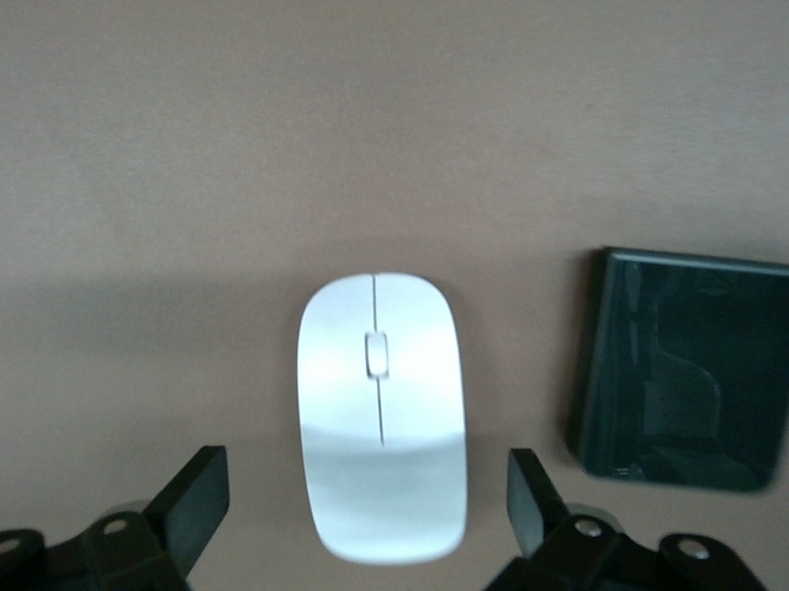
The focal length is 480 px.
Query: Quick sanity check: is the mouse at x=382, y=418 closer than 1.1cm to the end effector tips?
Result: No
